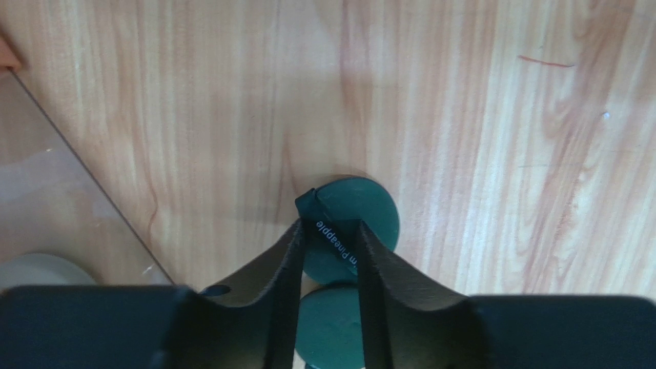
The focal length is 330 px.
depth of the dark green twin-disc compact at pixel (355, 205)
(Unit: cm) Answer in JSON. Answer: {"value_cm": 14.2}
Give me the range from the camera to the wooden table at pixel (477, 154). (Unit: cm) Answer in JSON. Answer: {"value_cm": 14.2}
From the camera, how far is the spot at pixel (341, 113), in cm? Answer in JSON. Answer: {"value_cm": 14.0}
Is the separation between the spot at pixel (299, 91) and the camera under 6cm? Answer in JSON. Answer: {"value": false}
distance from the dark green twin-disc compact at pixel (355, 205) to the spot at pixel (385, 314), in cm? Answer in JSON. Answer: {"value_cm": 7.6}
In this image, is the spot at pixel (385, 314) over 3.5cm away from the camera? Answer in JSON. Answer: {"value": true}
